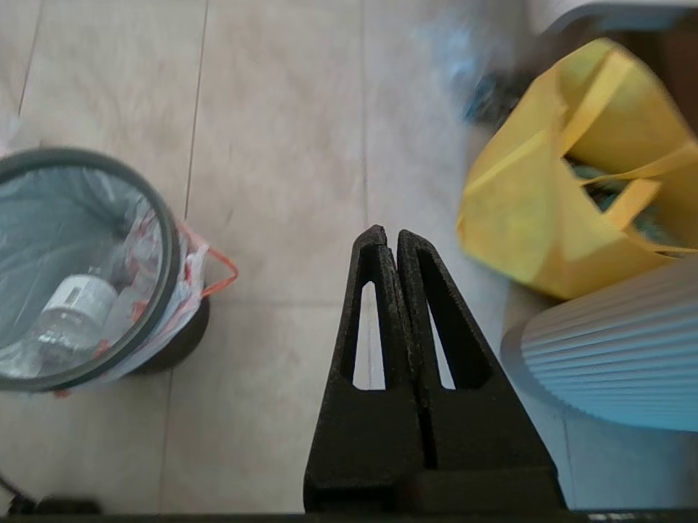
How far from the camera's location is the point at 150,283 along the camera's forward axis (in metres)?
0.53

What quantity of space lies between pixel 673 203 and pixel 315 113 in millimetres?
573

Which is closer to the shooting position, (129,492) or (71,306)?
(71,306)

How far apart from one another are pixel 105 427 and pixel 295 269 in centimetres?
36.7

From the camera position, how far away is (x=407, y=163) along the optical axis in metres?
0.83

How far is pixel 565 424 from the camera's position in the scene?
72.9 cm

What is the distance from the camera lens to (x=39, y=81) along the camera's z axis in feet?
2.73

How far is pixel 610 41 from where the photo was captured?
19.68 inches

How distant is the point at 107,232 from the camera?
61.3 centimetres

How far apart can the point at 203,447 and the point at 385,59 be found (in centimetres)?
74.1

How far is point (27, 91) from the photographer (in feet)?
2.71

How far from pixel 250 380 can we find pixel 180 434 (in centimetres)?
12.6

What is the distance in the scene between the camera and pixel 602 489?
0.70 metres

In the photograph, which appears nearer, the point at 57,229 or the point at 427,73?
the point at 57,229

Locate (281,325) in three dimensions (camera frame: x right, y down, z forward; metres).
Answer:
(-0.108, 0.102, 0.745)

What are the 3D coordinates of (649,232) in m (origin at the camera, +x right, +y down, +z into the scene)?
(0.384, -0.037, 0.586)

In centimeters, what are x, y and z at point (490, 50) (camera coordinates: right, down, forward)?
(24.7, -37.1, 81.0)

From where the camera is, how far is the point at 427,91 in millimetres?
868

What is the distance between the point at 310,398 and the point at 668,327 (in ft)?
1.63

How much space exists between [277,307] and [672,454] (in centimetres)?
67.2

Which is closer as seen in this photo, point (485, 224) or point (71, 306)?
point (71, 306)
